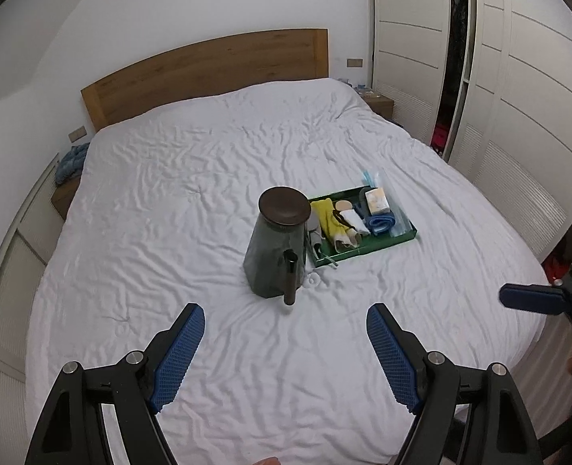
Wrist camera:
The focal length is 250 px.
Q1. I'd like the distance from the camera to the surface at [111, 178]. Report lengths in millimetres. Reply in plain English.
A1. The scene depth at the surface at [111, 178] is 931 mm.

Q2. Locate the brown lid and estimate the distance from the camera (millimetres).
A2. [285, 205], 401 mm

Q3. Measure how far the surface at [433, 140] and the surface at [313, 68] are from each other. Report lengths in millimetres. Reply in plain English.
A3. The 3D distance between the surface at [433, 140] and the surface at [313, 68] comes to 1070 mm.

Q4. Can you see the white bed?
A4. Yep

